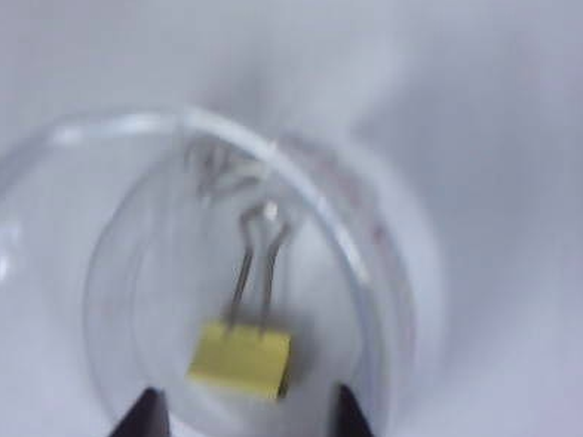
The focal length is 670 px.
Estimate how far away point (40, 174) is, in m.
0.21
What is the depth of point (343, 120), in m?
0.18
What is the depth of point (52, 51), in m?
0.21
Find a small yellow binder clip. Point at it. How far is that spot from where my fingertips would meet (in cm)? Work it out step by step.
Where the fingertips would meet: pixel (249, 409), depth ~ 9.5 cm
Small yellow binder clip: pixel (245, 359), depth ~ 18.0 cm
Ahead = object depth - fingertip depth = 18.0 - 9.5 = 8.5 cm
Right of the fingertips ~ -0.9 cm
Down from the fingertips ~ 2.1 cm
Distance = sqrt(ahead**2 + right**2 + down**2) = sqrt(8.5**2 + (-0.9)**2 + 2.1**2) = 8.8 cm
